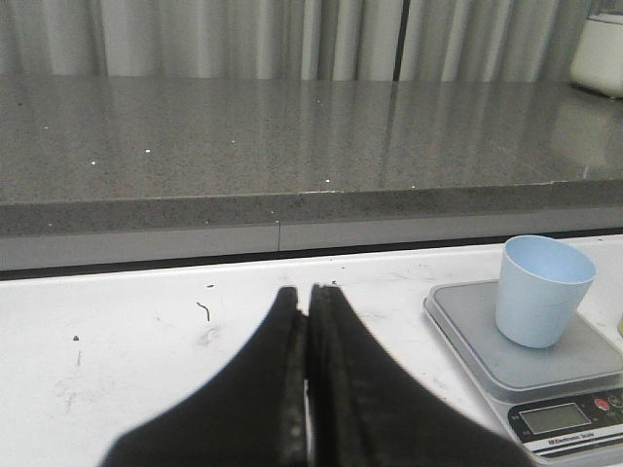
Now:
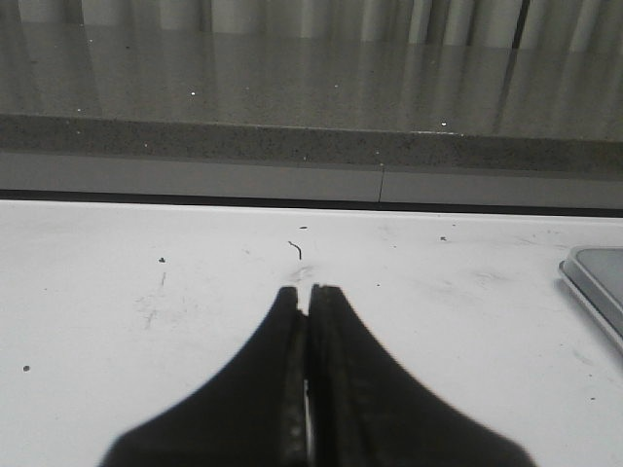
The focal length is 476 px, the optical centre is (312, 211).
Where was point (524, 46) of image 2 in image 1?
[403, 76]
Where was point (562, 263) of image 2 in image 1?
[425, 299]
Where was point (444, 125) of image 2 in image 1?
[328, 181]
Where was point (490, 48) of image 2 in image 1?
[374, 81]
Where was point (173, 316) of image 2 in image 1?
[92, 396]
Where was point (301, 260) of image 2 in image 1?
[209, 321]
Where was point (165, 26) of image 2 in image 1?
[58, 72]
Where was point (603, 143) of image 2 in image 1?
[455, 190]
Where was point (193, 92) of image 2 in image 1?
[93, 162]
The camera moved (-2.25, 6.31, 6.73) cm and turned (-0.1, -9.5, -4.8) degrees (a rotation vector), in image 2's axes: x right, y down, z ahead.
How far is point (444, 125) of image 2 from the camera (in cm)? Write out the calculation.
Match in image 1: (328, 181)
Lens distortion: small
Without the rotation = (328, 181) rotated by (0.1, 9.5, 4.8) degrees = (411, 184)
Shift in y = 184 − 125 = 59 px
Pixels from centre = 184 − 211 = -27 px
Depth = (focal length × move down − pixels from centre × move ahead) / shift = (476 × 6.31 − (-27) × 6.73) / 59 = (3003.56 − (-181.71)) / 59 = 3185.27 / 59 = 54.0 cm
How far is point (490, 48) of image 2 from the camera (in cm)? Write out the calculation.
Match in image 1: (374, 81)
Lens distortion: small
Without the rotation = (374, 81) rotated by (0.1, 9.5, 4.8) degrees = (468, 84)
Shift in y = 84 − 48 = 36 px
Pixels from centre = 84 − 211 = -127 px
Depth = (focal length × move down − pixels from centre × move ahead) / shift = (476 × 6.31 − (-127) × 6.73) / 36 = (3003.56 − (-854.71)) / 36 = 3858.27 / 36 = 107.2 cm
